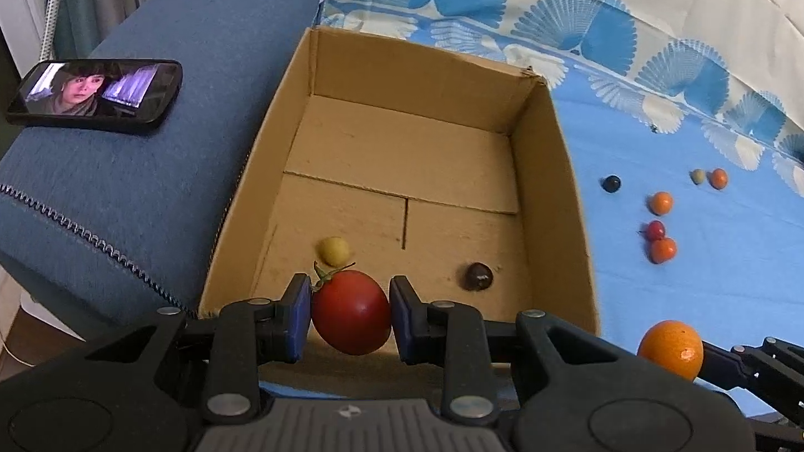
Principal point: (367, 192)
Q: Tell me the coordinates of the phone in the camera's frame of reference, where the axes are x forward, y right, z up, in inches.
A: (11.1, -7.2, 2.8)
